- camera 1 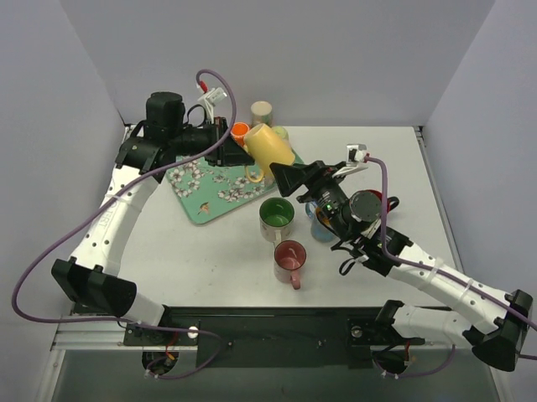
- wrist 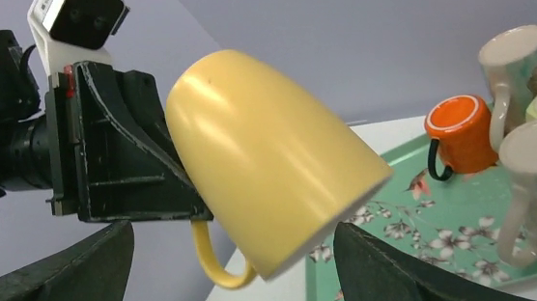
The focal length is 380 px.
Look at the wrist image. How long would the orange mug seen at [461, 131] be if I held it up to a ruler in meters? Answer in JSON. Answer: {"value_m": 0.115}
